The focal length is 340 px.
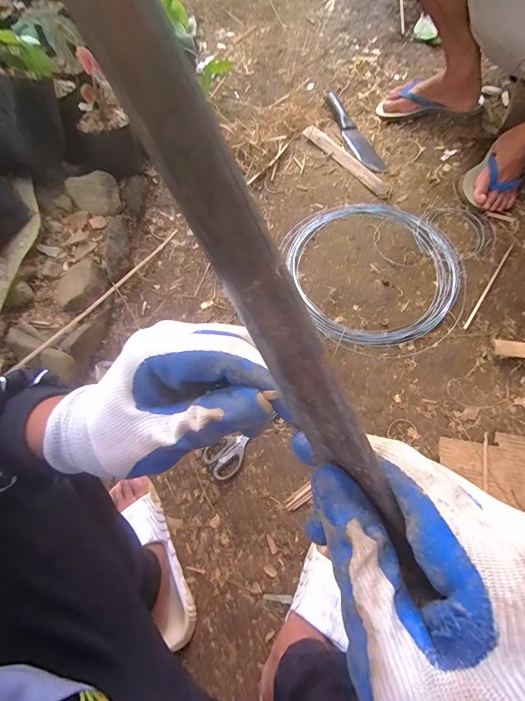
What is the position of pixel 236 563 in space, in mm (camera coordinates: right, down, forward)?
(-47, 377, 610)

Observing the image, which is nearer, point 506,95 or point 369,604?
point 369,604

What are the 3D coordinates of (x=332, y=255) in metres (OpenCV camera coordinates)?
(0.161, -0.217, 0.791)

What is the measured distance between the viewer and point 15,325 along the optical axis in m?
0.69

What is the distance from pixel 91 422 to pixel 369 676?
161 mm

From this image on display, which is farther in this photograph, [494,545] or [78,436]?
[78,436]

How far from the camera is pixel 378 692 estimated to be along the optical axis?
107 millimetres

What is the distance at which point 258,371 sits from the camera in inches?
6.29

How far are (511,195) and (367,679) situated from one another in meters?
0.95

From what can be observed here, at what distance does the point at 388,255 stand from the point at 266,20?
985mm

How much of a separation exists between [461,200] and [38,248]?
963mm

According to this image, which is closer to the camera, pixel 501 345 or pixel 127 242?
pixel 501 345

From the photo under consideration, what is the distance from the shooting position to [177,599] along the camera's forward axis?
1.884 ft

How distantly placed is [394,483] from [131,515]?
628 millimetres

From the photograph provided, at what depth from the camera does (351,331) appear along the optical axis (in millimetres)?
715

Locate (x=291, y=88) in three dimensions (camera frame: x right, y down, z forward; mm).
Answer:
(86, -789, 1039)

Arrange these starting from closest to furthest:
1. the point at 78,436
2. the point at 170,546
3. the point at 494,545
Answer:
the point at 494,545, the point at 78,436, the point at 170,546

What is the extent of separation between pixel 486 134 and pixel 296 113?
0.49 m

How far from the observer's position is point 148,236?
886mm

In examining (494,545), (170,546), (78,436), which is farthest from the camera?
(170,546)

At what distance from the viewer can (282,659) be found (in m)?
0.46

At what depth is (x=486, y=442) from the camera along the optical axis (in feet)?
2.08

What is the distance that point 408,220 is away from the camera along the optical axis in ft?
2.62
